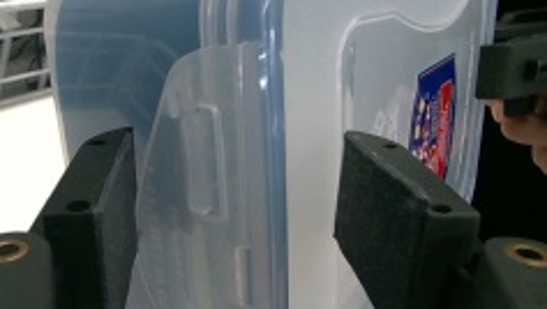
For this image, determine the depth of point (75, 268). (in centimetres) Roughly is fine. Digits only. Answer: 8
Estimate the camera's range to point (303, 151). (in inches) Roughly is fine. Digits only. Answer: 5
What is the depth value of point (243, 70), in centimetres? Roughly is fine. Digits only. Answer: 10
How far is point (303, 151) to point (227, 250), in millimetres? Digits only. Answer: 32
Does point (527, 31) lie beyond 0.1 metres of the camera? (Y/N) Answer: Y
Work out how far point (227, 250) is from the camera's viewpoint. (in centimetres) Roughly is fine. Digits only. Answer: 12
